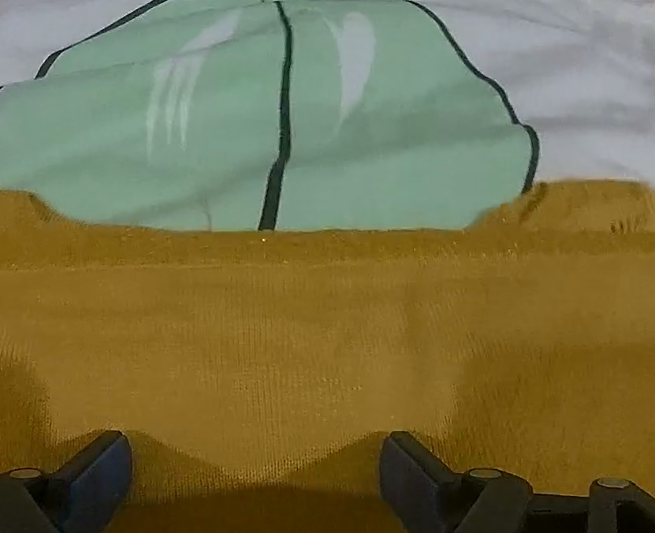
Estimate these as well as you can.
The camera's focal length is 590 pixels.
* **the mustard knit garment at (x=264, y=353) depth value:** 15.3 cm
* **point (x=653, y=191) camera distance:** 21.1 cm
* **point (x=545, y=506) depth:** 9.1 cm
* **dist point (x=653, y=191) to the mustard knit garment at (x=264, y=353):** 17.0 cm
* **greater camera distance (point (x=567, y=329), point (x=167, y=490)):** Point (x=567, y=329)
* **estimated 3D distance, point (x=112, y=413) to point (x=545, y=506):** 10.3 cm
